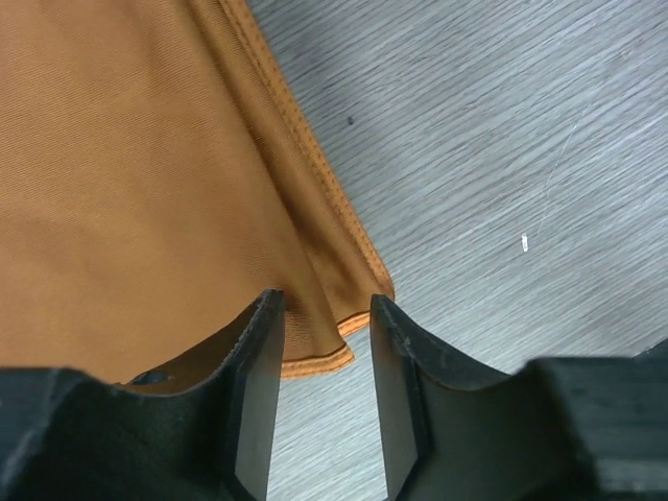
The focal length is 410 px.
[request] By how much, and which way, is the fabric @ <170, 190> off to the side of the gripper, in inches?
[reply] 2.3 in left.
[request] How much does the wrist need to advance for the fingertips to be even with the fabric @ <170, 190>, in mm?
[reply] 36 mm.
